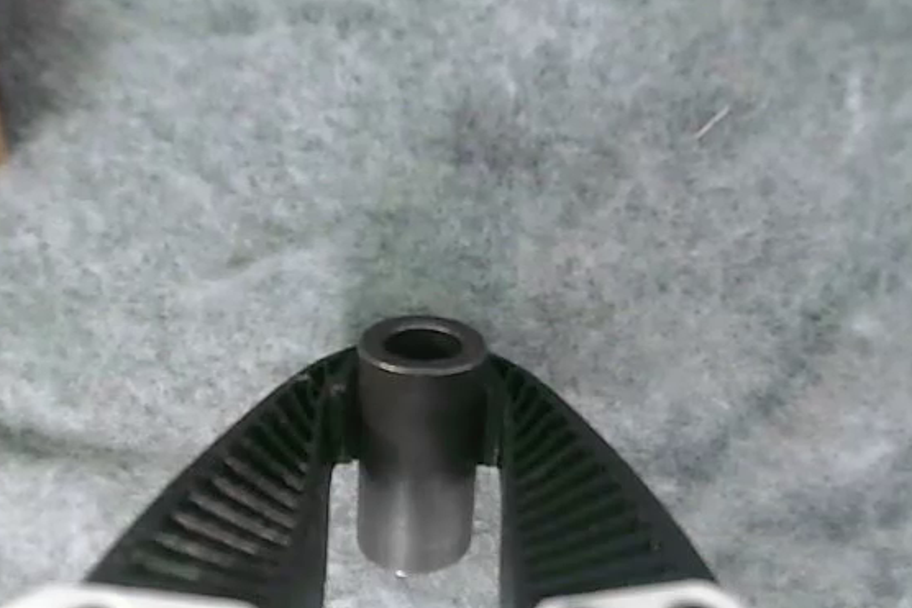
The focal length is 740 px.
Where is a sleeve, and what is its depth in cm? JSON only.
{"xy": [414, 480], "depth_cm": 10.7}
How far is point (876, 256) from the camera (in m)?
0.113
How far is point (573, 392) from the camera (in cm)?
12.4
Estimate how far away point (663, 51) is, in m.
0.104
